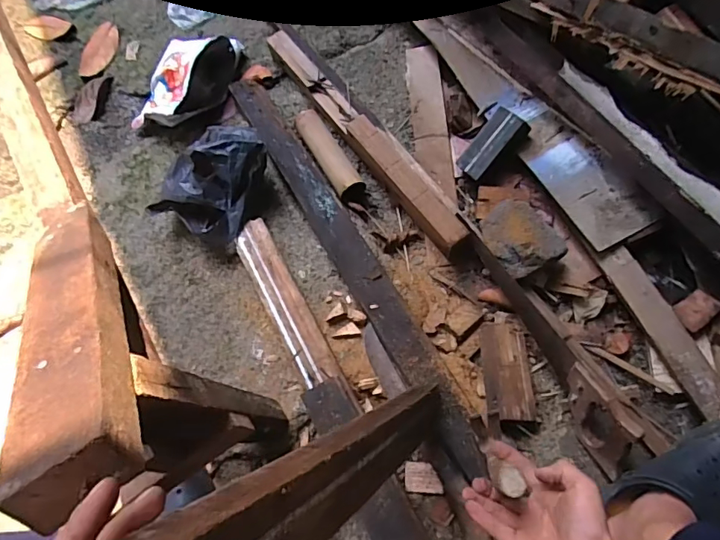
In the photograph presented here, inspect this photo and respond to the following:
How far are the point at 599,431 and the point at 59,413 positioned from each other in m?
0.658

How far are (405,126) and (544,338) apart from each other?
446 mm

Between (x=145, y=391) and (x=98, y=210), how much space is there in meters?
0.670

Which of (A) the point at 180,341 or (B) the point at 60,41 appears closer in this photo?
(A) the point at 180,341

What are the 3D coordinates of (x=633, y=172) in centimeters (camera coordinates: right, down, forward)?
(39.9, -14.2, 71.7)

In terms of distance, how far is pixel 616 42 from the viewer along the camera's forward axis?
2.188 ft

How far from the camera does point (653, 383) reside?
0.689 meters

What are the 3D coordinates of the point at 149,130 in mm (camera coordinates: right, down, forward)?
(-412, -273, 978)

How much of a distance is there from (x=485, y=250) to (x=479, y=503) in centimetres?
37.2

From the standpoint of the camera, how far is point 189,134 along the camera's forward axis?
3.129 ft

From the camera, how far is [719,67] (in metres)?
0.625

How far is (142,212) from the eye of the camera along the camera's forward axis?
2.940 ft

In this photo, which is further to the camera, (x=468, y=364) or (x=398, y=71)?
(x=398, y=71)

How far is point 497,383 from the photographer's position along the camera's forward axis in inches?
27.86

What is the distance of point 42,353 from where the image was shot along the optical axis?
12.97 inches

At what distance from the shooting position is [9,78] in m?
0.621

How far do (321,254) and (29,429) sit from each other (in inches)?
23.07

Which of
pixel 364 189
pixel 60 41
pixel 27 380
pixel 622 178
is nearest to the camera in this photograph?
pixel 27 380

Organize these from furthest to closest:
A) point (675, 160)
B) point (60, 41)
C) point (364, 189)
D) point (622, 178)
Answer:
point (60, 41) → point (364, 189) → point (622, 178) → point (675, 160)

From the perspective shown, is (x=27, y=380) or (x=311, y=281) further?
(x=311, y=281)

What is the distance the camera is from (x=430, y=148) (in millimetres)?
868

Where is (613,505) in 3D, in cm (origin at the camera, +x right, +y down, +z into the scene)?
(31.8, 29.4, 61.6)

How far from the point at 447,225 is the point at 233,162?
13.84 inches
